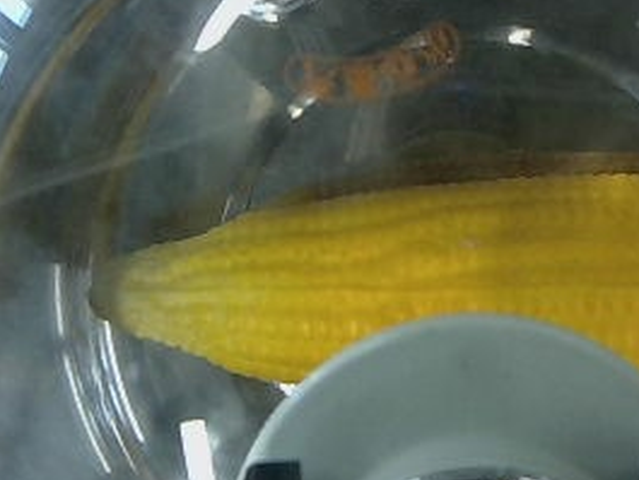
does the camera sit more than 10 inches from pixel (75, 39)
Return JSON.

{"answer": false}

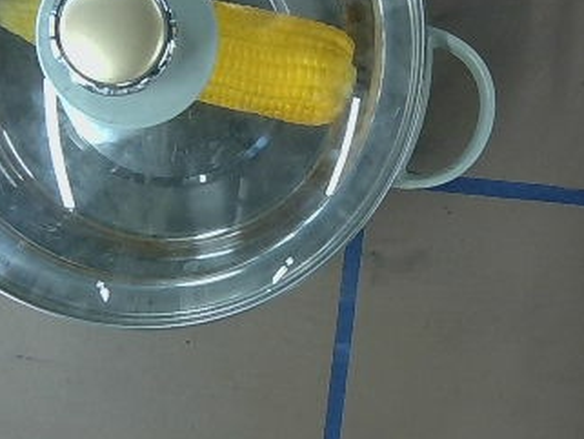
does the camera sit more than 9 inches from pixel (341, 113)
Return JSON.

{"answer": true}

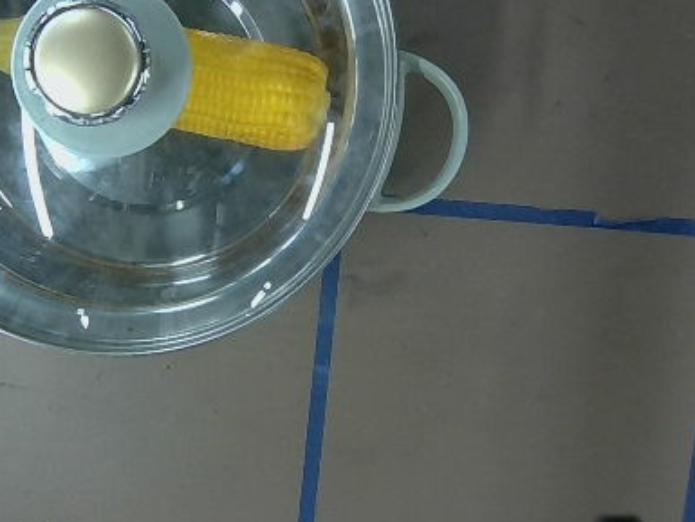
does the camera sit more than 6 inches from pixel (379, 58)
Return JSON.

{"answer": true}

